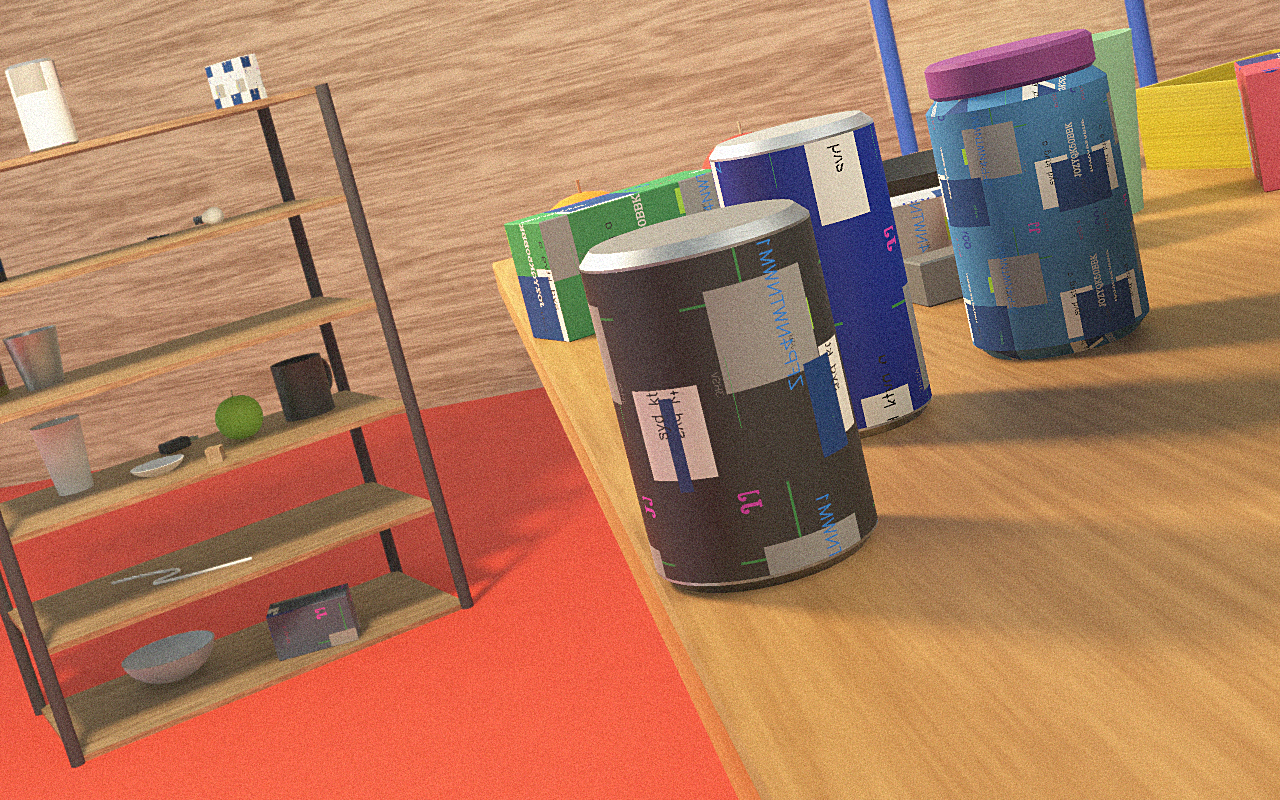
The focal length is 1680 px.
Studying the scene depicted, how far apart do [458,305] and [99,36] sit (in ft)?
3.78

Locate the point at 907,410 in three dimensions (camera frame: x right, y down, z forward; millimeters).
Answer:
(105, 4, 658)

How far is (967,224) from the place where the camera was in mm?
710

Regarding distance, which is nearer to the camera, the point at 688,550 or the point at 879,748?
the point at 879,748

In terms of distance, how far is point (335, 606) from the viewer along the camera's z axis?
2534 millimetres

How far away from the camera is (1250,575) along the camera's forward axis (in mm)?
435

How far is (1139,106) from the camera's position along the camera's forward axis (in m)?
1.14

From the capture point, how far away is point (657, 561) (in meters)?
0.54

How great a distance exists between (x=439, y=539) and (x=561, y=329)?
6.667 feet

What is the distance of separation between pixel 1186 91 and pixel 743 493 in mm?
711

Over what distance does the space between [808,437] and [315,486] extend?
332.2cm

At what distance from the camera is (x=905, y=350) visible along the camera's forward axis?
657mm

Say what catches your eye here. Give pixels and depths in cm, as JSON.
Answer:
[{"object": "can", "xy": [731, 396], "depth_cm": 49.9}]

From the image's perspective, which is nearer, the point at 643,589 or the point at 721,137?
the point at 643,589

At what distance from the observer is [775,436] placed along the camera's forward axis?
0.50m

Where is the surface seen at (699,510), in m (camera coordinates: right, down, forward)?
(0.018, 0.034, 0.511)

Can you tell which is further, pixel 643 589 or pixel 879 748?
pixel 643 589

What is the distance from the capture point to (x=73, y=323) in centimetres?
453.0
